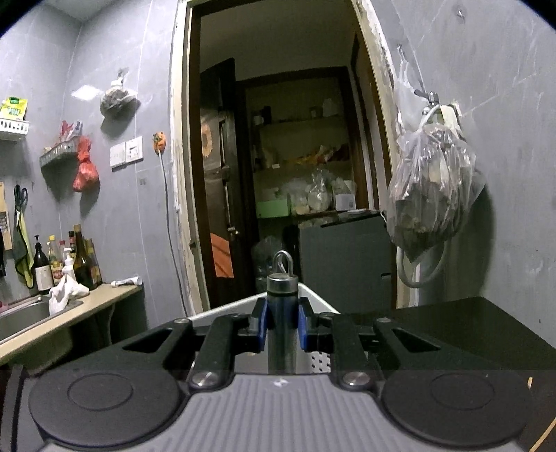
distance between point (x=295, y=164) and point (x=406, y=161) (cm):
156.9
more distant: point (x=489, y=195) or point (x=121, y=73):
point (x=121, y=73)
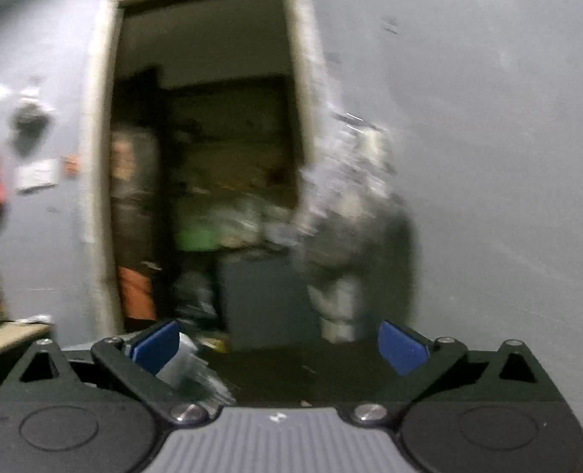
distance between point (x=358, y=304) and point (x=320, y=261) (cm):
30.8
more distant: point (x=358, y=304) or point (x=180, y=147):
point (x=180, y=147)
